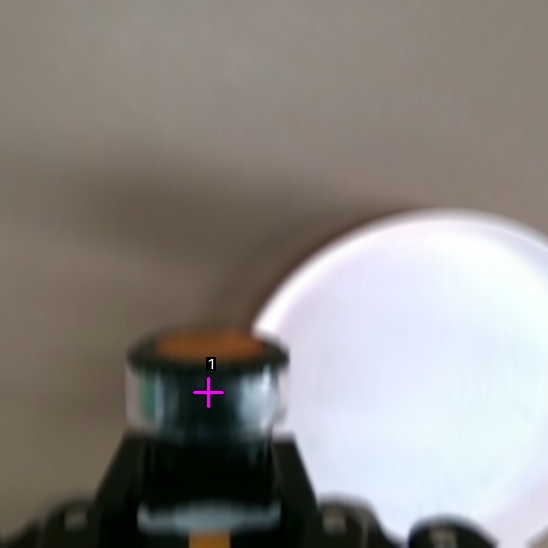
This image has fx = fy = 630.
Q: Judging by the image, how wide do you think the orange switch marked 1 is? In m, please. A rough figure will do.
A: Around 0.03 m
